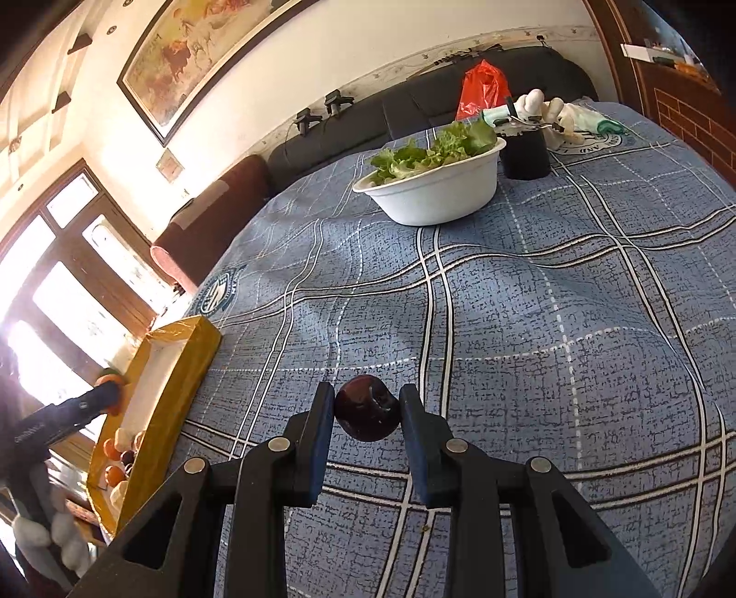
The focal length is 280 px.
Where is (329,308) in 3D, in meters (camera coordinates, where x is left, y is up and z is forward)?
(0.029, 0.007, 0.241)

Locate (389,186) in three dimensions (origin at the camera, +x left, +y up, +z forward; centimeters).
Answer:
(-1.9, 9.9, 19.7)

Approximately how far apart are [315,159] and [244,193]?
512 mm

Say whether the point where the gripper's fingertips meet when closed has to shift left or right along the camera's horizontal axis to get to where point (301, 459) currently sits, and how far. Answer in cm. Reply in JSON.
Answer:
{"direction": "left", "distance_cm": 1.9}

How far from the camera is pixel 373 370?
0.616ft

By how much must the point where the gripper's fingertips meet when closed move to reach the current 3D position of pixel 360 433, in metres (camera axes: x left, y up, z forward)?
(0.002, -0.014, -0.014)

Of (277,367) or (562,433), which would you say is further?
(277,367)

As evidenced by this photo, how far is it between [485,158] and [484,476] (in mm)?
207

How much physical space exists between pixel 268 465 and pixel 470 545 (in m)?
0.055

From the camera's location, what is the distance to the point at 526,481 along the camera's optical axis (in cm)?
6.1

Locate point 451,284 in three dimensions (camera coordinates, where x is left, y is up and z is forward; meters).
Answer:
(-0.061, 0.023, 0.191)

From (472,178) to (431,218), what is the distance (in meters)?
0.050

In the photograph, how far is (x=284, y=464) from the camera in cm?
7.1

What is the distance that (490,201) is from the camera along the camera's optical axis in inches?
8.88

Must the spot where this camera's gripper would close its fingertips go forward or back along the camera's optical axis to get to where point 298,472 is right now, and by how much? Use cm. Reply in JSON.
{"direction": "back", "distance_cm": 6.0}

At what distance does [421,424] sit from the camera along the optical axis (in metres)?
0.091

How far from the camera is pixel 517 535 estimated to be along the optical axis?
0.052 m

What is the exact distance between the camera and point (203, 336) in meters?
0.314

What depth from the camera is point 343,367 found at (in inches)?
8.02

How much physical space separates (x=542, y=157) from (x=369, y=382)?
0.279m

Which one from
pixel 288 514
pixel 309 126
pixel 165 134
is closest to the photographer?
pixel 288 514

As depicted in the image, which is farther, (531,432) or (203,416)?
(203,416)

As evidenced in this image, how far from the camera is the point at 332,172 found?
568mm

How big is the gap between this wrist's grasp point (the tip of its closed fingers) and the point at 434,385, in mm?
47

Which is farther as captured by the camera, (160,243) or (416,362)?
(160,243)

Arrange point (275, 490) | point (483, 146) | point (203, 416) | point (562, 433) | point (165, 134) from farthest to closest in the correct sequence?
1. point (165, 134)
2. point (203, 416)
3. point (483, 146)
4. point (562, 433)
5. point (275, 490)

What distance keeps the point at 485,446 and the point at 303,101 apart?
6.157 ft
